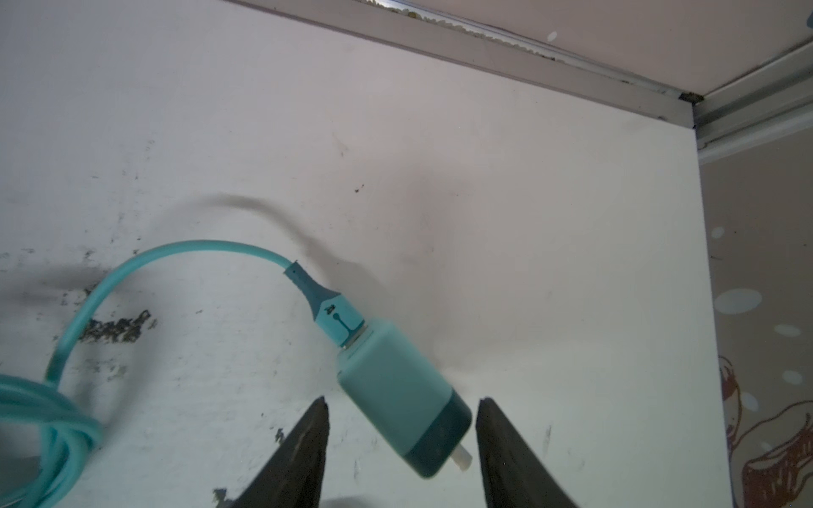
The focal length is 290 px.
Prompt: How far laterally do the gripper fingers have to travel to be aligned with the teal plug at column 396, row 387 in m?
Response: Lining my fingers up with the teal plug at column 396, row 387 takes a sideways move of 0.003 meters to the left.

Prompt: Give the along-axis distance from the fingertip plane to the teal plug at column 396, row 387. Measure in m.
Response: Counting only the direction the gripper points, the teal plug at column 396, row 387 is ahead of the jaw tips by 0.006 meters.

